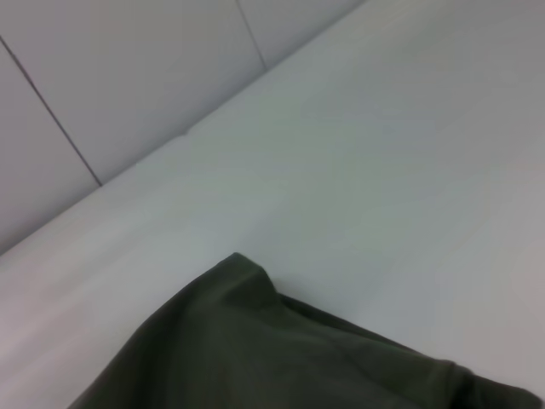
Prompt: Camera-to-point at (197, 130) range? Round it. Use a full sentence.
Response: The distance from the camera to the point at (197, 130) is 85 cm.

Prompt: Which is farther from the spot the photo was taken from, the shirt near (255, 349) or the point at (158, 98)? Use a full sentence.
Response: Of the two, the shirt near (255, 349) and the point at (158, 98), the farther is the point at (158, 98).

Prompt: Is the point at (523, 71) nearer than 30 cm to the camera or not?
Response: No.

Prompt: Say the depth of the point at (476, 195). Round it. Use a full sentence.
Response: Along the camera's viewing axis, the point at (476, 195) is 41 cm out.

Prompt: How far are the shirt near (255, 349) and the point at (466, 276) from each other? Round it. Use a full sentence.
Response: The distance separating the shirt near (255, 349) and the point at (466, 276) is roughly 15 cm.

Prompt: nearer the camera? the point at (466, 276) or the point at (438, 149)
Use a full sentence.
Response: Between the point at (466, 276) and the point at (438, 149), the one that comes first in depth is the point at (466, 276).

